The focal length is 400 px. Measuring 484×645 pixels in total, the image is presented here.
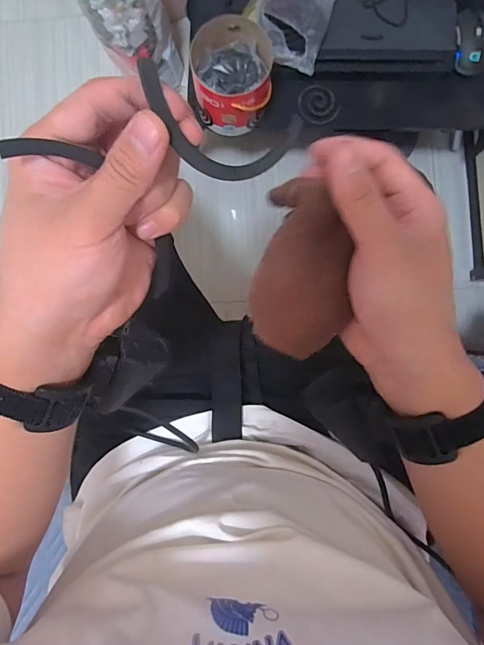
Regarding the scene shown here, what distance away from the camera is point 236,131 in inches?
29.15

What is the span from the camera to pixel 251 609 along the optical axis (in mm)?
218

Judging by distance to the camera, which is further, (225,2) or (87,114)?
(225,2)

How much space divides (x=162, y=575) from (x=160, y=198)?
0.711 feet

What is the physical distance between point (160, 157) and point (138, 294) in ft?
0.263

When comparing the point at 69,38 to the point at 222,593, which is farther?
the point at 69,38

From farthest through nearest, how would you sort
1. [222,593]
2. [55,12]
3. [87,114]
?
[55,12]
[222,593]
[87,114]

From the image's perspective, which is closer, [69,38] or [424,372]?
[424,372]

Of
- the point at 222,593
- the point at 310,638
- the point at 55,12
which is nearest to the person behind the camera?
the point at 310,638

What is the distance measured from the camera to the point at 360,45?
0.710 m

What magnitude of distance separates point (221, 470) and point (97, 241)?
0.228 m

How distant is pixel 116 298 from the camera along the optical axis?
0.677 ft

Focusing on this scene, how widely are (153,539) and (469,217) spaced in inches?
39.89

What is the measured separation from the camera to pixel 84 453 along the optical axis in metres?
0.462

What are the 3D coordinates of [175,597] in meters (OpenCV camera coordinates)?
(-0.037, 0.151, 0.226)

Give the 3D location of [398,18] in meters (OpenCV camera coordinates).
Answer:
(0.282, -0.551, 0.704)

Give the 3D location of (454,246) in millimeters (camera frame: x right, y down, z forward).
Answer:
(542, -195, 1028)

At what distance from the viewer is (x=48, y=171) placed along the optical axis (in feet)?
0.573

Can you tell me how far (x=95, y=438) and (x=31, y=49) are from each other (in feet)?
3.616

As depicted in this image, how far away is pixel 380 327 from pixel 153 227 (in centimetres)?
13.1

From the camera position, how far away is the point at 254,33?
637 mm

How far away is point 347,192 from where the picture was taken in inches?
8.00

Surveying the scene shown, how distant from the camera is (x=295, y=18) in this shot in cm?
67.7
